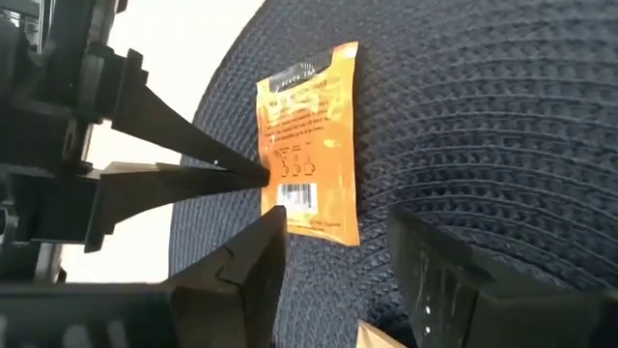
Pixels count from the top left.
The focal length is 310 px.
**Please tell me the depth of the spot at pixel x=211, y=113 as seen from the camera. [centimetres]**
19.4 cm

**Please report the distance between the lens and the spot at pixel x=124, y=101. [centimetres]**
12.6 cm

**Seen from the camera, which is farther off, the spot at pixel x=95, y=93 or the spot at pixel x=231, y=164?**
the spot at pixel x=231, y=164

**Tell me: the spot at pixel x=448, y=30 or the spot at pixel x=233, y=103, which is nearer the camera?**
the spot at pixel x=448, y=30

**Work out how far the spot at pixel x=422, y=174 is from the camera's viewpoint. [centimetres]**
11.3 cm

